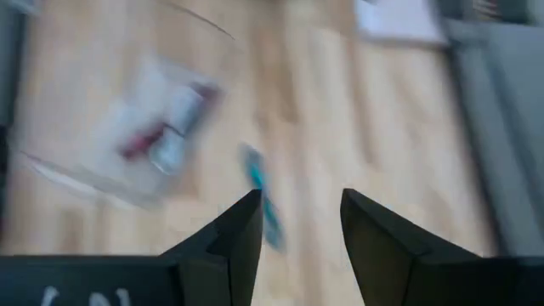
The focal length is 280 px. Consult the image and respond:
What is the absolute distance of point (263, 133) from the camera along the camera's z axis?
444mm

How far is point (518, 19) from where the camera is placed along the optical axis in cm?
63.5

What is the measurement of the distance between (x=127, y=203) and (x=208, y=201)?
4.33 inches

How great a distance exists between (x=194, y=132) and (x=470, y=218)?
1.635ft

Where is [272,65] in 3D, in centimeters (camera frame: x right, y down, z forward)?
(-0.5, -15.9, 48.1)

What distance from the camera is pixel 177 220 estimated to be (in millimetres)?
382

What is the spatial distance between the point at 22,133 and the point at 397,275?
19.40 inches

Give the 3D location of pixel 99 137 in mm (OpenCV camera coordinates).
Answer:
(-253, -26, 390)

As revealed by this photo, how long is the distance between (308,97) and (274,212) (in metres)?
0.21

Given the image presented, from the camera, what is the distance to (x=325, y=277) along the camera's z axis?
40.3 cm

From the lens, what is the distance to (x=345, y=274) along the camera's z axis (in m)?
0.41

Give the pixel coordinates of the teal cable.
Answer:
[257,177]

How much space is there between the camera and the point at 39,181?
363 mm

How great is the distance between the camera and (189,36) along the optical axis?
0.46m

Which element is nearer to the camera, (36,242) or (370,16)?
(36,242)

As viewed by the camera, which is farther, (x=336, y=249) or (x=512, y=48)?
(x=512, y=48)

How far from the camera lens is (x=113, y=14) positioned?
17.50 inches

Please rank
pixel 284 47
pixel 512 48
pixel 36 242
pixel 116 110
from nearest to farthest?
pixel 36 242 < pixel 116 110 < pixel 284 47 < pixel 512 48
